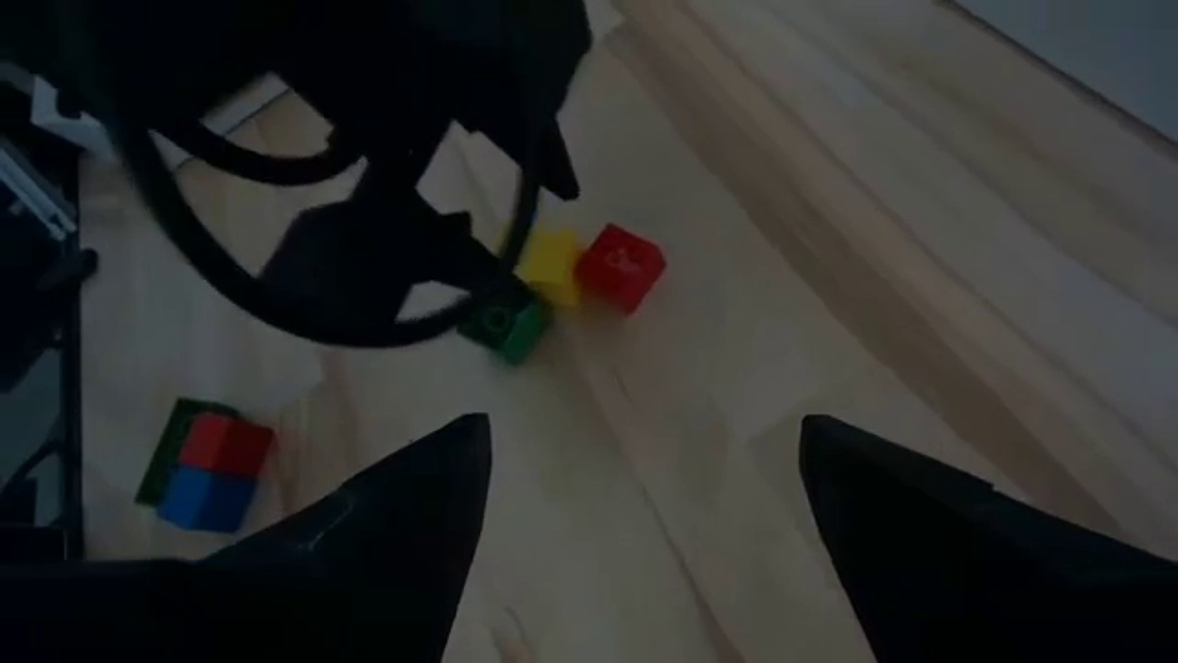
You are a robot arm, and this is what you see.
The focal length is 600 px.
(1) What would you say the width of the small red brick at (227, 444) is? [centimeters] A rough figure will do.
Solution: 3 cm
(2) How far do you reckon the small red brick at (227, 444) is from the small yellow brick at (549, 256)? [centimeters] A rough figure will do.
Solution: 21 cm
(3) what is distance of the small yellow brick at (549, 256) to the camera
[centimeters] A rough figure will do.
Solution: 29 cm
